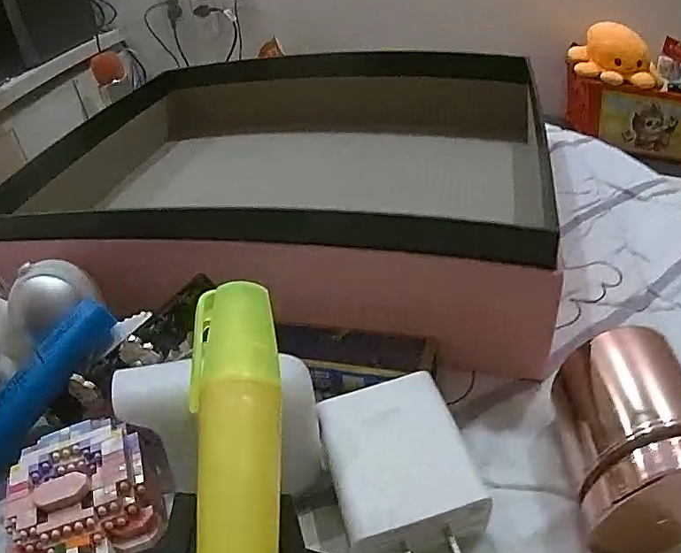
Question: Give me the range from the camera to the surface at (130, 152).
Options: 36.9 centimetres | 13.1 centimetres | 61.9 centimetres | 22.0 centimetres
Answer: 36.9 centimetres

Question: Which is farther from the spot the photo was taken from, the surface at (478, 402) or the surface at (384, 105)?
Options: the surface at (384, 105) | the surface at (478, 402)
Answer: the surface at (384, 105)

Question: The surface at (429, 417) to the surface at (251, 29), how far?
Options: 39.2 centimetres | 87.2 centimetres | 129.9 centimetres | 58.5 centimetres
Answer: 129.9 centimetres

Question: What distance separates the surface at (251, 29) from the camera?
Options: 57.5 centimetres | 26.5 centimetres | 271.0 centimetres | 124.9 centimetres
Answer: 124.9 centimetres

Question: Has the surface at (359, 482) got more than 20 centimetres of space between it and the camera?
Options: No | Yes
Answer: No

